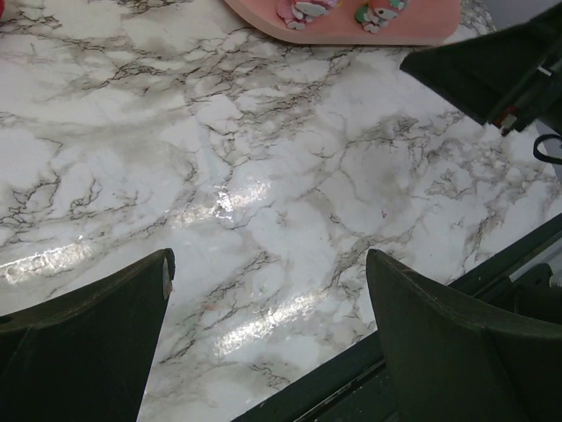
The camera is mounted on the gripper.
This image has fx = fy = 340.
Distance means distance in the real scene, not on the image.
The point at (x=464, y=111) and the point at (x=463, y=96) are 0.011 metres apart.
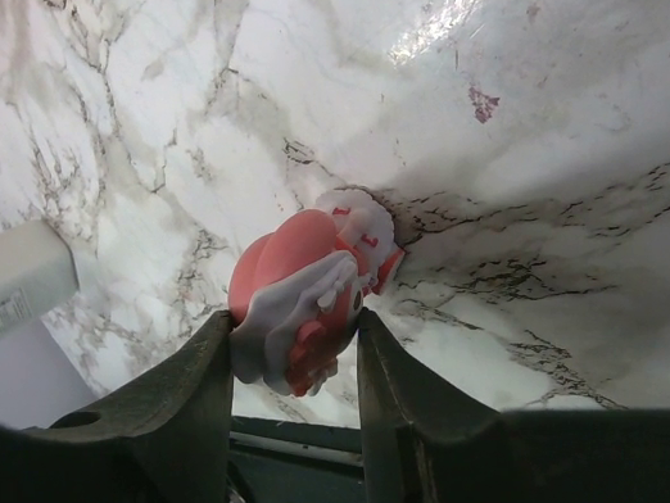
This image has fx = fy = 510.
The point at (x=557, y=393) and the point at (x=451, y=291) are 0.043 metres apart.
